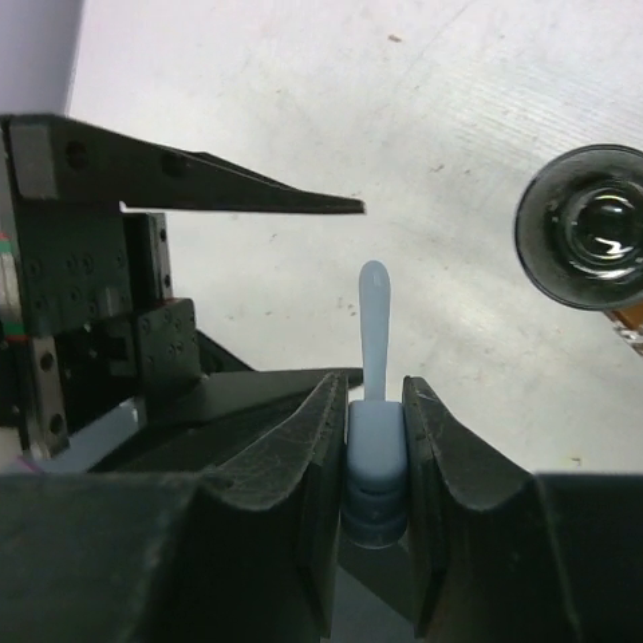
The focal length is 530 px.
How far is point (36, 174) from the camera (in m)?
0.134
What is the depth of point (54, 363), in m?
0.158
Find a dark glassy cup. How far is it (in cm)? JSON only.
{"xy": [603, 213], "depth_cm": 32.4}
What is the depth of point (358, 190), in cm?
47.3
